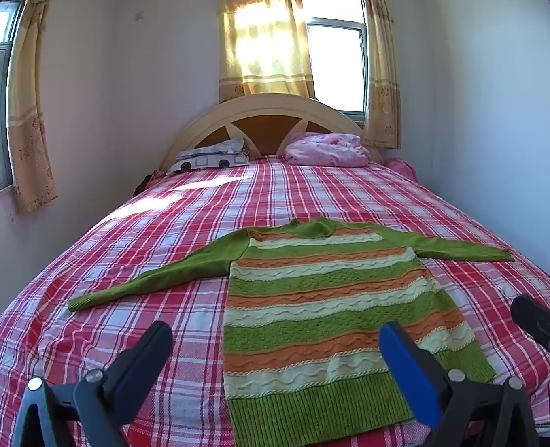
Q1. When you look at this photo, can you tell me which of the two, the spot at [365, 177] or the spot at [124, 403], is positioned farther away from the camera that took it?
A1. the spot at [365, 177]

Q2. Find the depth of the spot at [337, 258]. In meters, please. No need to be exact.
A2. 0.51 m

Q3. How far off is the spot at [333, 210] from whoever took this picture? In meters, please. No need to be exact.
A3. 0.82 m

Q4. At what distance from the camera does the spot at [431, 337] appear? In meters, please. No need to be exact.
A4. 0.29 m

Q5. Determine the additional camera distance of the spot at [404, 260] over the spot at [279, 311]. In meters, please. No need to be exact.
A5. 0.12 m

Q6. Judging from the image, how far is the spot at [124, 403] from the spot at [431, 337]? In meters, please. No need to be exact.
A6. 0.39 m

